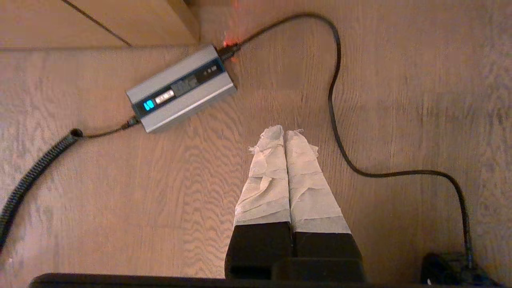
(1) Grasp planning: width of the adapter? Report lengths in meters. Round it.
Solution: About 0.11 m
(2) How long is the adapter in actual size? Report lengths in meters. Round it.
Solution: About 0.22 m
